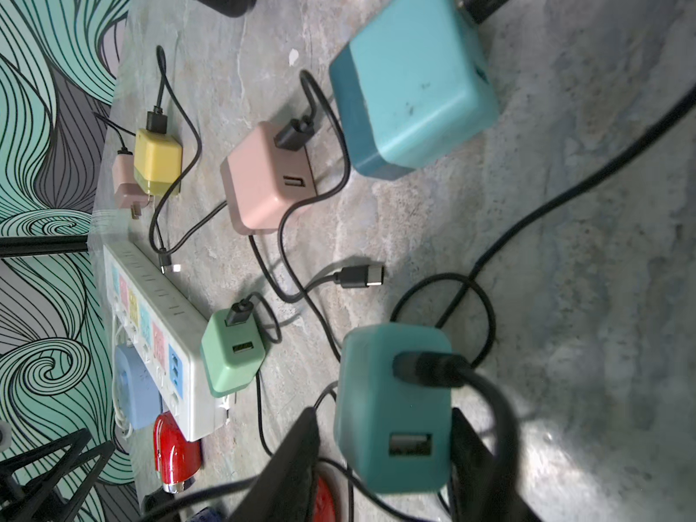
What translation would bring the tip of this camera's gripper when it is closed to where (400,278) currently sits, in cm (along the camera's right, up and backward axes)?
(1.4, 4.3, -2.8)

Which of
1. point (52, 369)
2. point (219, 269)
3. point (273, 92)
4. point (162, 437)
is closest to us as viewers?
point (273, 92)

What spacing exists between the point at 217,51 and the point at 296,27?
0.094 m

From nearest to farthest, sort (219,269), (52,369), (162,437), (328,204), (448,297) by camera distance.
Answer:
(448,297) < (328,204) < (219,269) < (162,437) < (52,369)

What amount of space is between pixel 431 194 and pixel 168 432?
1.129 ft

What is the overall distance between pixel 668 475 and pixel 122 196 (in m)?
0.439

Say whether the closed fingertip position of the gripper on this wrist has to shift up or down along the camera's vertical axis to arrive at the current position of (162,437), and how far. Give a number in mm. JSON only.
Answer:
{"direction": "down", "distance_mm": 116}

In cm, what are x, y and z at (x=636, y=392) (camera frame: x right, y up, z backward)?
(7.8, -3.3, -7.2)

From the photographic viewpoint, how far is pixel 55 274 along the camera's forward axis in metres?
0.741

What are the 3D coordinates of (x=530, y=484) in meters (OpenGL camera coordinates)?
(0.062, -0.070, -0.094)

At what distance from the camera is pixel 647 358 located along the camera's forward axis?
7.0 centimetres

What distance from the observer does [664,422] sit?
69mm

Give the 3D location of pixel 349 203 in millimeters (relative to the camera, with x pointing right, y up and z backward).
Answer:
(1, 26, -140)

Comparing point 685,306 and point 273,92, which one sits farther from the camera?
point 273,92

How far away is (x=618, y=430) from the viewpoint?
76mm

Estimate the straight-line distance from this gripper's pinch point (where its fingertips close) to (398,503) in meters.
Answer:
0.070

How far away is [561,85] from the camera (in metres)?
0.077

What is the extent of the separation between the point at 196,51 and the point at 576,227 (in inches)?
11.16

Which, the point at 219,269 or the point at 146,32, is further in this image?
the point at 146,32

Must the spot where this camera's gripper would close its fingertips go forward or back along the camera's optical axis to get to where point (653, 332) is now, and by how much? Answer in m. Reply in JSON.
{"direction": "back", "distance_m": 0.026}

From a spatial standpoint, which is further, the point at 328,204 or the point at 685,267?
the point at 328,204

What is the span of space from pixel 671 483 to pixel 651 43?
0.340 ft

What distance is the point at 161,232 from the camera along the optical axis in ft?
1.138

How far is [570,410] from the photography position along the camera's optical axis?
8.4 cm

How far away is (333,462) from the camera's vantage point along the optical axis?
0.167 metres

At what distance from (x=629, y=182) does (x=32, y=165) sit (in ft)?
2.595

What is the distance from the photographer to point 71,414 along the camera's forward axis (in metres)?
0.680
